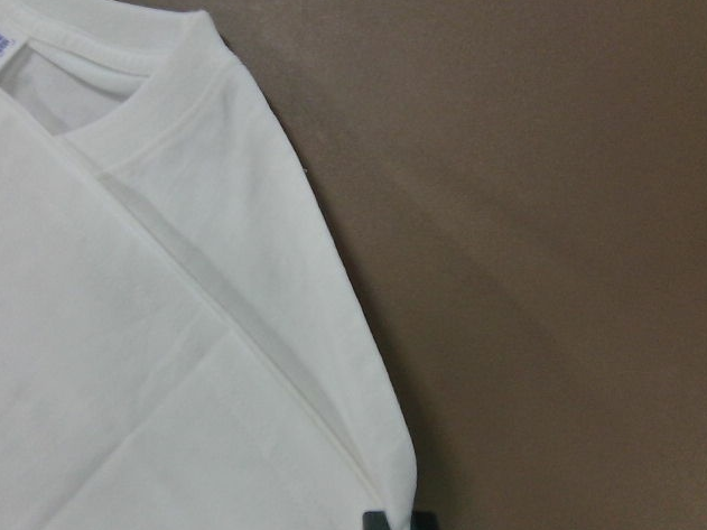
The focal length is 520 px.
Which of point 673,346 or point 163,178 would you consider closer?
point 673,346

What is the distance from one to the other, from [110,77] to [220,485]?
0.168m

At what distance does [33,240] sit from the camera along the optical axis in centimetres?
21.4

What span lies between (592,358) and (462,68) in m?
0.112

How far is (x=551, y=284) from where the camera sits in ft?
0.587

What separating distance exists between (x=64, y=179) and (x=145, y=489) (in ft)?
0.420

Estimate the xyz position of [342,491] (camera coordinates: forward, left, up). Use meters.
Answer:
(0.174, 0.004, -0.076)

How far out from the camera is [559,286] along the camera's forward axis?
17.8 centimetres

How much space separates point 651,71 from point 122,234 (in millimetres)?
205

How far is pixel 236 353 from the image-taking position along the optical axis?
195 millimetres

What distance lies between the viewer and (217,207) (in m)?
0.201

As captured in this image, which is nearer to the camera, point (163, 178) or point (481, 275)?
point (481, 275)

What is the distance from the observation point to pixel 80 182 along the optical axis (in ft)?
0.696

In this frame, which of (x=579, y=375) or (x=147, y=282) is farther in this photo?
(x=147, y=282)

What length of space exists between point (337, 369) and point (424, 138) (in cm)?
8.9

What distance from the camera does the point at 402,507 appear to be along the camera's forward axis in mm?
150

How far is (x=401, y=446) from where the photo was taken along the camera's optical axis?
0.158 metres

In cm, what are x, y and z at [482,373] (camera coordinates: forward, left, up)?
(18.1, -4.5, -3.8)

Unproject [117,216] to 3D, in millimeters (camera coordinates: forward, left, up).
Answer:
(209, 95, 19)

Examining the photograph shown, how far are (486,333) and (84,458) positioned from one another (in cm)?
16.3

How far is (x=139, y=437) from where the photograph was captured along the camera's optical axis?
0.661ft
